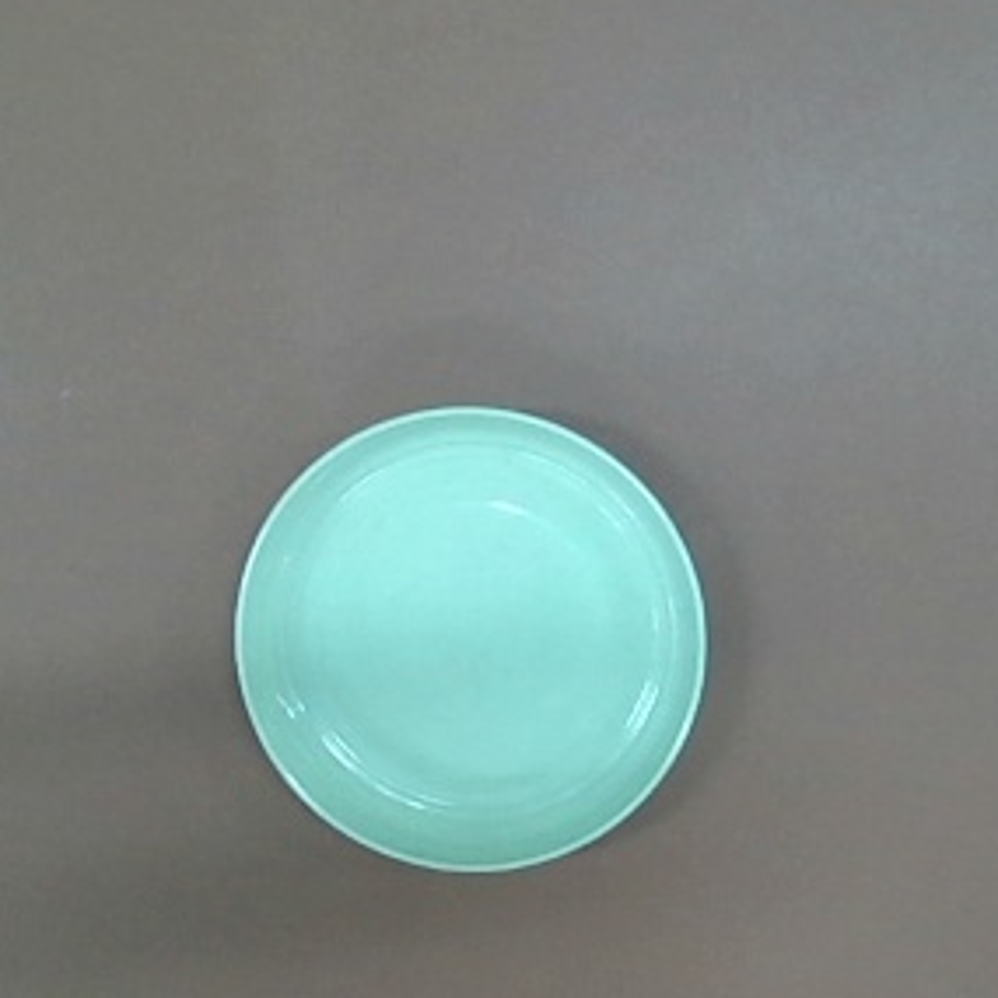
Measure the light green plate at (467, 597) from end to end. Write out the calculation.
Actual span: about 19.8 cm
Edges: (236, 640), (705, 640)
Span in pixels = 705 - 236 = 469 px
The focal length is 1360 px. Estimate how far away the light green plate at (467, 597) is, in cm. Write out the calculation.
Depth = focal length * actual span / span in pixels = 1360 * 19.8 / 469 = 57.4 cm
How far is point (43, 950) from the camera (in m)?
0.623
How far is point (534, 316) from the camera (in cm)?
57.5
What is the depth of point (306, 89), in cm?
56.1
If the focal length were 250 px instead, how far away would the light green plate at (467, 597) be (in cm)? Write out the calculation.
Depth = focal length * actual span / span in pixels = 250 * 19.8 / 469 = 10.6 cm
